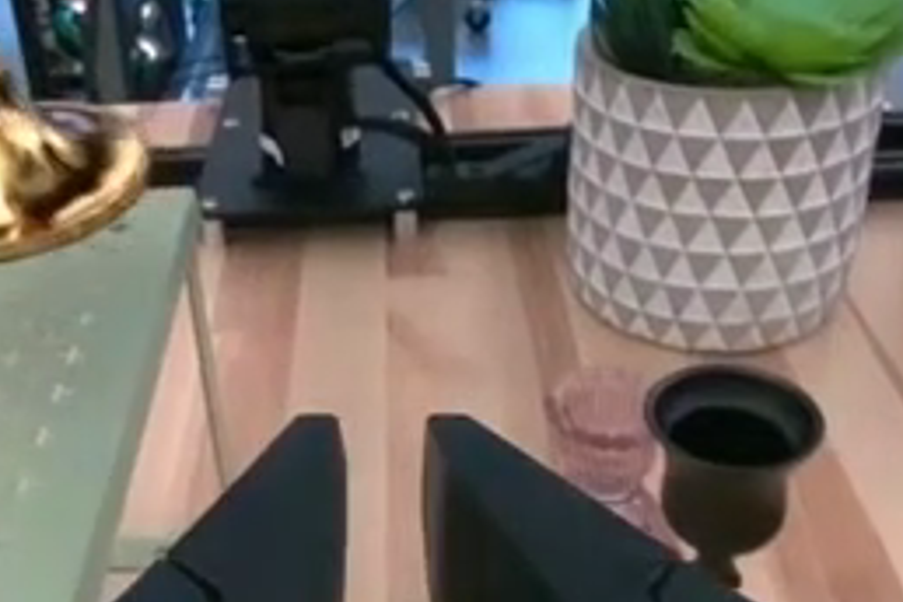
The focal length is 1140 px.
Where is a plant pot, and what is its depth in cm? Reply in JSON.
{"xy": [715, 208], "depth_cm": 47.8}
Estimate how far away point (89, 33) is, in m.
1.953
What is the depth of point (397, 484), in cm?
46.5
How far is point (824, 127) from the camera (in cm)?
45.8
